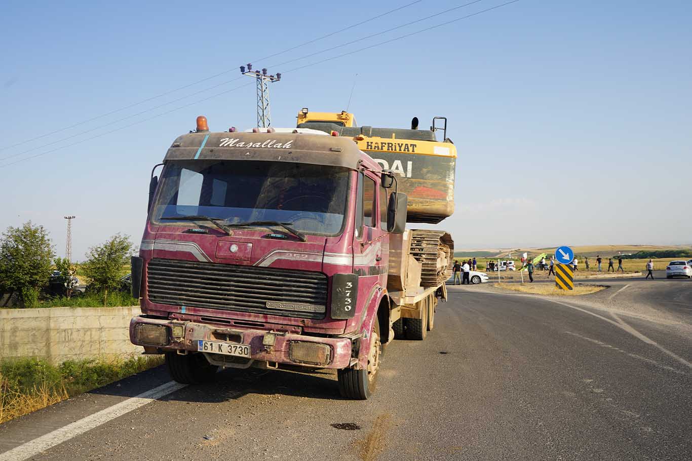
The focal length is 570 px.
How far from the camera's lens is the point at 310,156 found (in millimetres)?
5535

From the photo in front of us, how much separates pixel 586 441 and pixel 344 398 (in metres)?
2.32

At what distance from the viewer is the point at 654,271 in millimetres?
59781

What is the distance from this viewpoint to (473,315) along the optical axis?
15828mm

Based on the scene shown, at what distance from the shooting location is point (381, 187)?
6434 millimetres

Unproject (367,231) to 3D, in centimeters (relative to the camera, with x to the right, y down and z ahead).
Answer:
(22, 1, 579)

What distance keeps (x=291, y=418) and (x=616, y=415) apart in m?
3.08

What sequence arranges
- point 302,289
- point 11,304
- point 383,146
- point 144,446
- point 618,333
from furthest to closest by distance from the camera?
point 11,304
point 618,333
point 383,146
point 302,289
point 144,446

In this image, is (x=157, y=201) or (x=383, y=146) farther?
(x=383, y=146)

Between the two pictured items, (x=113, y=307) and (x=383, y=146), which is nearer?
(x=383, y=146)

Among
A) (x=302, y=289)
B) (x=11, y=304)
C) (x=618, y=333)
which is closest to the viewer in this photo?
(x=302, y=289)

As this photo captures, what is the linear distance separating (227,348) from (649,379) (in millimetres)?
5292

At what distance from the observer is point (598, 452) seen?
4.30m

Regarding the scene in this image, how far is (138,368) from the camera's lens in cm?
801

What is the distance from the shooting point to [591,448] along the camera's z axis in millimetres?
4406

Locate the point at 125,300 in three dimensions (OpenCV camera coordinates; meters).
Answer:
(-7.31, 2.31, 18.72)

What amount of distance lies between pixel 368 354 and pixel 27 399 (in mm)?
3400

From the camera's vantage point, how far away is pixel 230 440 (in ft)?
14.2

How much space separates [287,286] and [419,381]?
2.54 meters

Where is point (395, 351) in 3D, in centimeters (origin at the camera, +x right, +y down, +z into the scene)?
(79, 194, 907)

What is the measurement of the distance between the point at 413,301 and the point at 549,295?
20177 mm

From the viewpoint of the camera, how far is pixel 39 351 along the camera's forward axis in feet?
55.7
